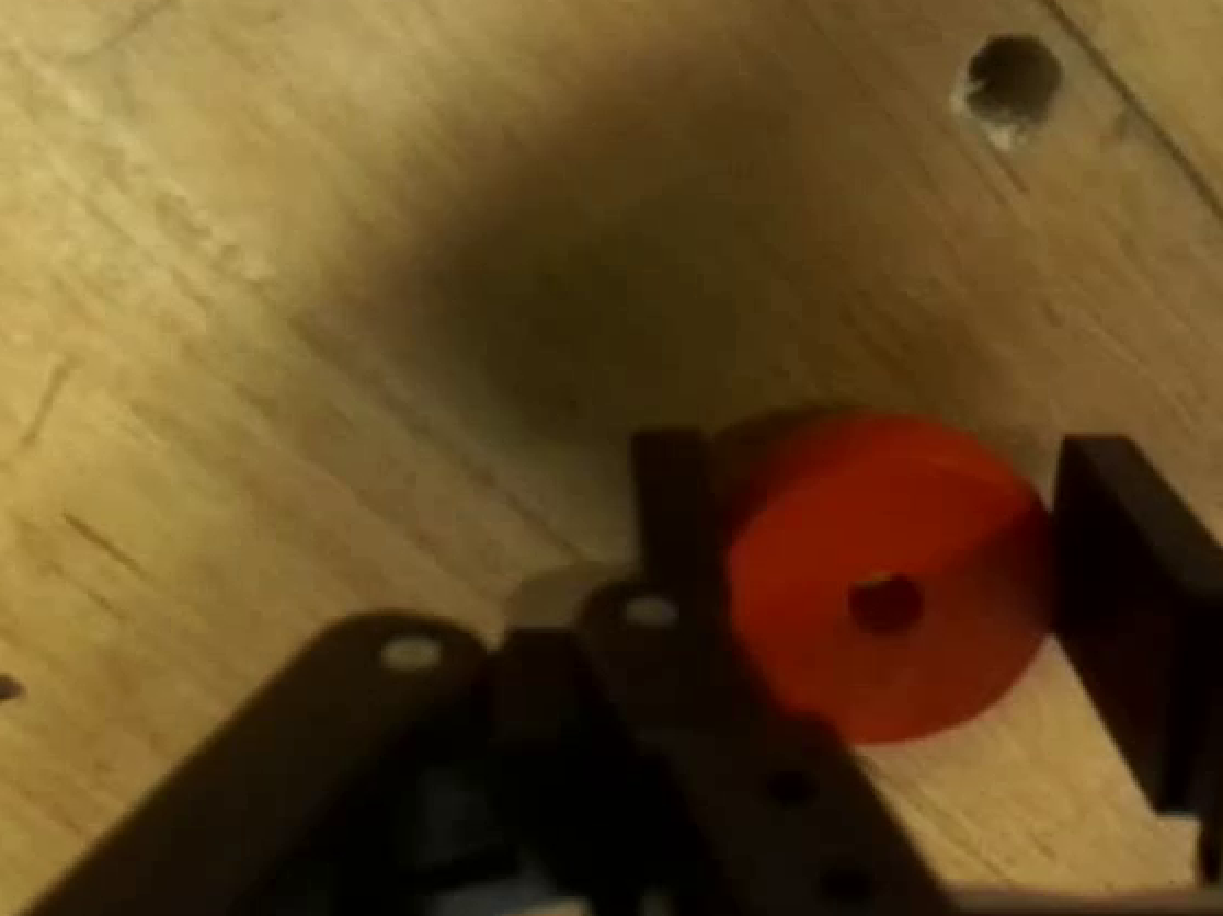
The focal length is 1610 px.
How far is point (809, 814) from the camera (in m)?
0.095
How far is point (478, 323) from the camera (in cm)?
17.1
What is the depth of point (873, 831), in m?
0.093
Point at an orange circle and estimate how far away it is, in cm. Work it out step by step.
Pixel: (888, 540)
Opposite edges: (888, 417), (888, 741)
Size in pixels = 741 - 417 = 324 px
Actual size ~ 3.5 cm
Distance = focal length * actual size / size in pixels = 1610 * 3.5 / 324 = 17.4 cm
